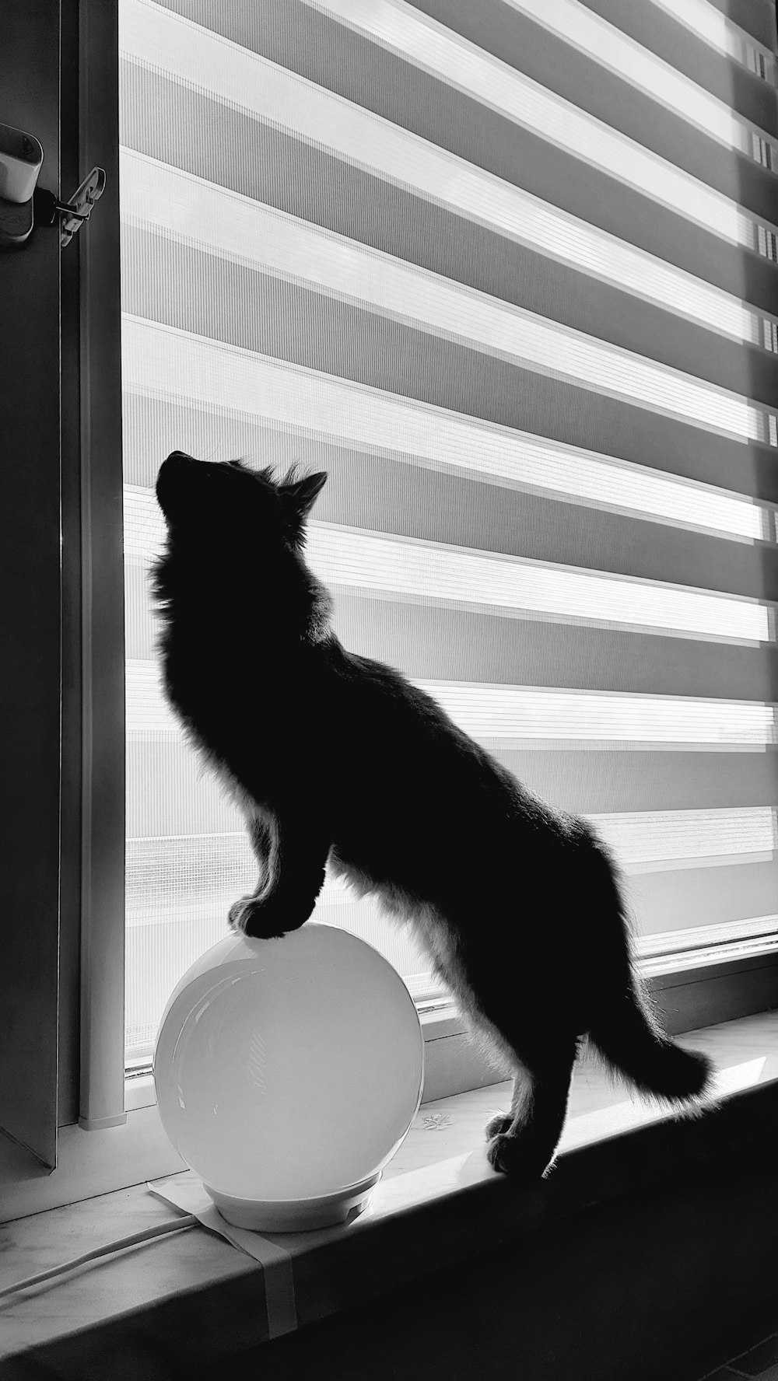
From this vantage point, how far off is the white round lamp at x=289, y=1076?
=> 29.9 in
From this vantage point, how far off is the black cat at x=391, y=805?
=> 34.6 in
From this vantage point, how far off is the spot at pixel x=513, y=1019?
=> 35.4 in
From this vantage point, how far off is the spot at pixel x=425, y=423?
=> 47.3 in
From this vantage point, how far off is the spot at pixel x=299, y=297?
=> 43.3 in
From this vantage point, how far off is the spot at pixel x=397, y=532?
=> 45.8 in
